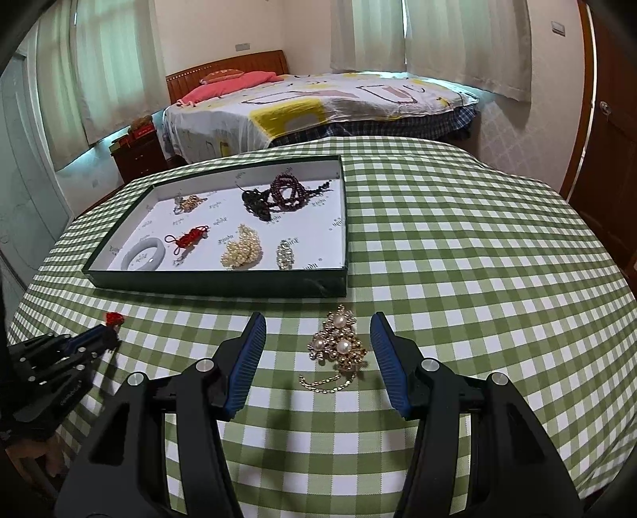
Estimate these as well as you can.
Identify whichever of the surface at (345, 112) and the surface at (439, 388) lies farther from the camera. Answer in a sentence.

Ranking the surface at (345, 112) and the surface at (439, 388) by depth, the farther comes out as the surface at (345, 112).

Identify whichever of the surface at (275, 452) and the surface at (177, 373) lies farther from the camera. Answer in a sentence.

Ranking the surface at (275, 452) and the surface at (177, 373) by depth, the farther comes out as the surface at (177, 373).

Identify whichever of the surface at (421, 85) and the surface at (220, 64) lies farther from the camera. Answer in a sentence.

Ranking the surface at (421, 85) and the surface at (220, 64) by depth, the farther comes out as the surface at (220, 64).

distance camera the surface at (342, 94)
Answer in a sentence.

The range from the camera to the surface at (342, 94) is 72.0 cm.

Estimate, in the real 3D scene, the distance from the surface at (342, 94) to the surface at (421, 85). Answer in a sentence.

The distance from the surface at (342, 94) to the surface at (421, 85) is 71.1 cm.

